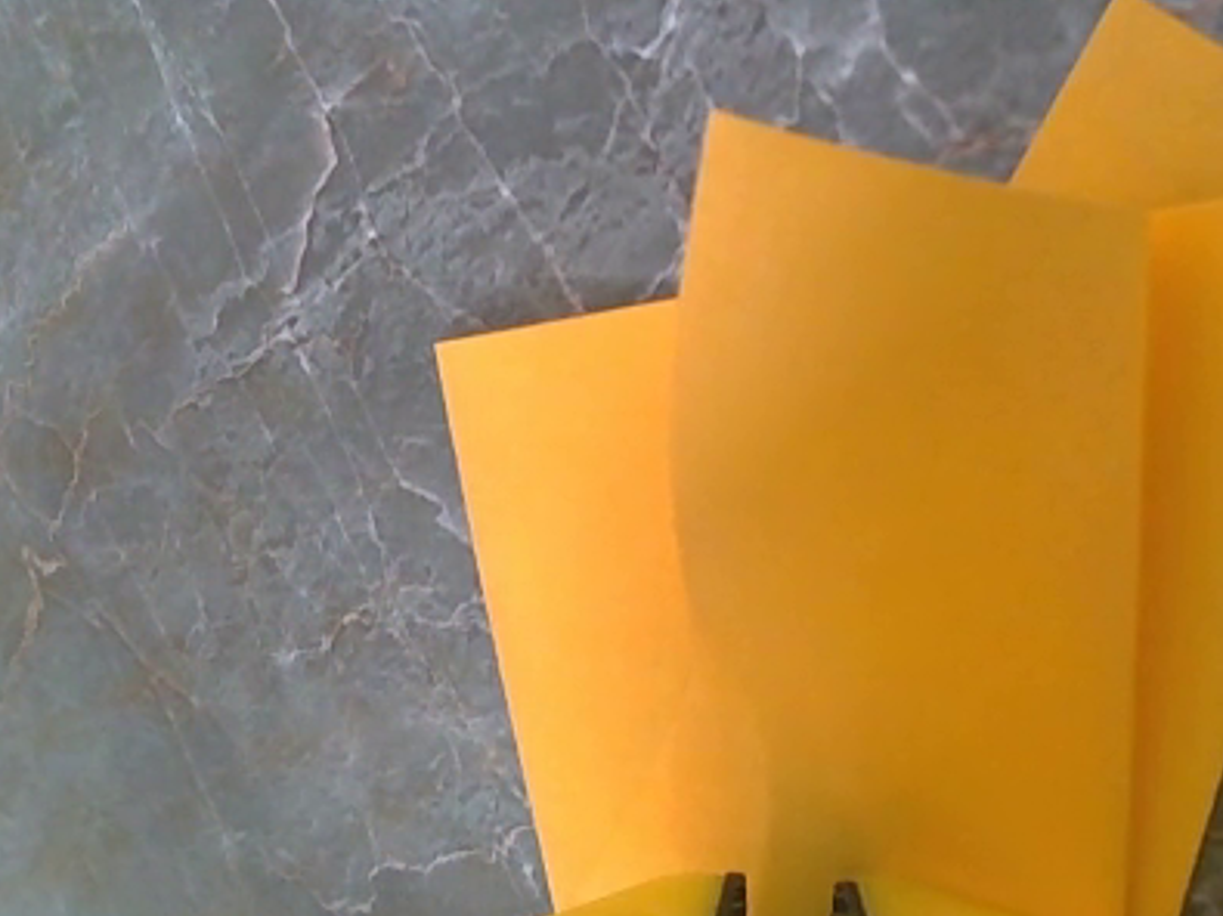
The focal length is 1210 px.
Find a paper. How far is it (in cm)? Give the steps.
Position in the image: (883, 540)
Edges: (694, 220), (1198, 843)
Size in pixels = √((1198 − 694)² + (843 − 220)²) = 801 px
Physical size ≈ 5.2 cm
Depth = focal length × physical size / size in pixels = 1210 × 5.2 / 801 = 7.9 cm
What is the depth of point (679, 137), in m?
0.085
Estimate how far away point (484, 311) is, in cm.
10.1
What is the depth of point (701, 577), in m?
0.090
